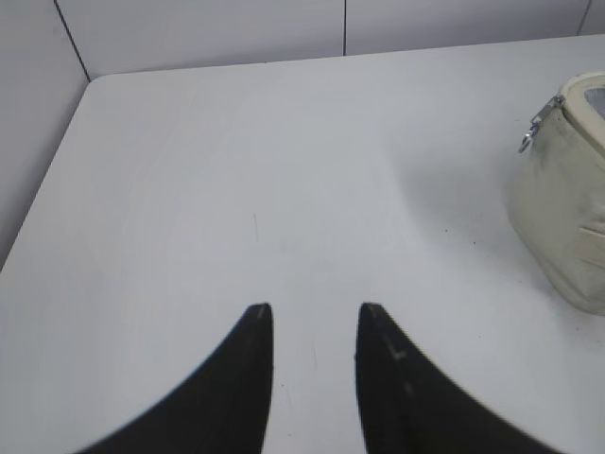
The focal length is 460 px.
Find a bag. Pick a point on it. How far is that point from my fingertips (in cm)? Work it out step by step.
Where the fingertips would meet: at (311, 334), depth ≈ 12.0 cm
Bag: at (558, 202), depth ≈ 37.3 cm
Ahead = object depth - fingertip depth = 37.3 - 12.0 = 25.3 cm
Right of the fingertips ≈ 20.1 cm
Down from the fingertips ≈ -3.9 cm
Total distance = sqrt(ahead^2 + right^2 + down^2) = sqrt(25.3^2 + 20.1^2 + (-3.9)^2) = 32.5 cm
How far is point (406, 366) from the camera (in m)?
0.086
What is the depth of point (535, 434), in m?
0.329
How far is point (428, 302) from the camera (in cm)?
40.6
